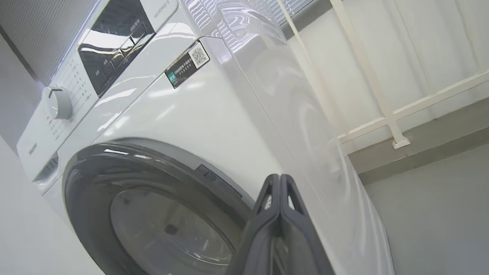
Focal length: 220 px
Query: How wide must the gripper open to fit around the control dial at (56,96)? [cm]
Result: 3.9
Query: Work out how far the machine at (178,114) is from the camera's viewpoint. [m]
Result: 0.264
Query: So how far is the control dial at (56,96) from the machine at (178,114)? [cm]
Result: 21.3
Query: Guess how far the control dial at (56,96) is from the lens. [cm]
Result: 31.2
